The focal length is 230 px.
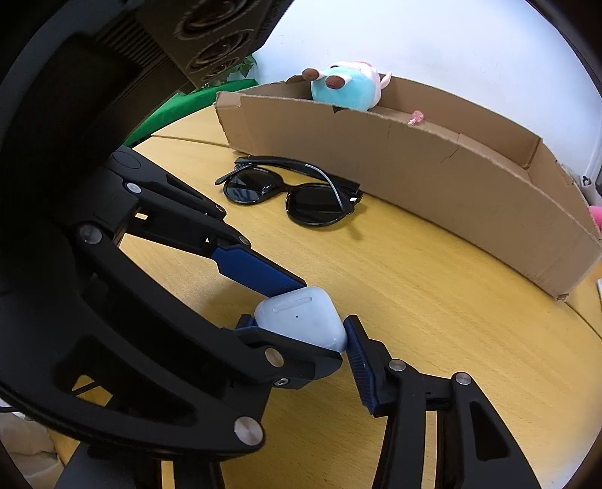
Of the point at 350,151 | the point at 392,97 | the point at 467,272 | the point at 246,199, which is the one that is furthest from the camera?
the point at 392,97

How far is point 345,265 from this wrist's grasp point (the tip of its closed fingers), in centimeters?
5.3

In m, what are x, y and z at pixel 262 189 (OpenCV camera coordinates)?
(-0.034, -0.066, 0.209)

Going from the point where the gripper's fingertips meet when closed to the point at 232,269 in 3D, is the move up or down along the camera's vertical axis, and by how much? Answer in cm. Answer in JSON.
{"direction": "up", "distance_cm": 3.2}

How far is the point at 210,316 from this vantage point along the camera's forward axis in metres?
0.138

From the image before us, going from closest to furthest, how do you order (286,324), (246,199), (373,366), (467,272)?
1. (373,366)
2. (286,324)
3. (467,272)
4. (246,199)

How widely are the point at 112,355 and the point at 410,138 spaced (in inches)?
7.20

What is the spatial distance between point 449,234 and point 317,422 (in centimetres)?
17.7

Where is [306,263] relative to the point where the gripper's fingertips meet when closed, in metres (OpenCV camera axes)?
(0.005, -0.034, 0.031)

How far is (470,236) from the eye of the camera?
0.155 metres

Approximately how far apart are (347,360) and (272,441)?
2.36 inches

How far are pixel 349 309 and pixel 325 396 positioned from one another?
0.180 feet

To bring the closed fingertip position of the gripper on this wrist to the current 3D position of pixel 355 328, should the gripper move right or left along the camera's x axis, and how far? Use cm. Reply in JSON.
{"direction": "right", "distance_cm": 2.6}

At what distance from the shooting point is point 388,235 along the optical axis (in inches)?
6.78

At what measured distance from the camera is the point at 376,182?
0.185 m

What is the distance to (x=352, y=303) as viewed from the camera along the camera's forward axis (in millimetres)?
138

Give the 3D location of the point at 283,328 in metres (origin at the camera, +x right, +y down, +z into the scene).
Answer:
(-0.007, 0.033, 0.108)

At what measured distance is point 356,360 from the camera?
0.294 ft

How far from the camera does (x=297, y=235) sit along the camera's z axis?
178 mm

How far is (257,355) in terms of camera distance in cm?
6.2

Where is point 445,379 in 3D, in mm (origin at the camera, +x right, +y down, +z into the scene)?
(59, 48, 69)

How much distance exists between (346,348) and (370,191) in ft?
0.478

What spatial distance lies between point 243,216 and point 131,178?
12.5 cm

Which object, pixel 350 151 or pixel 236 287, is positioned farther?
pixel 350 151

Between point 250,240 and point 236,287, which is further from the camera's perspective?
point 250,240

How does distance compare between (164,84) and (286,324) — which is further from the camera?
(286,324)

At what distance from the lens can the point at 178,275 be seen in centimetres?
16.1
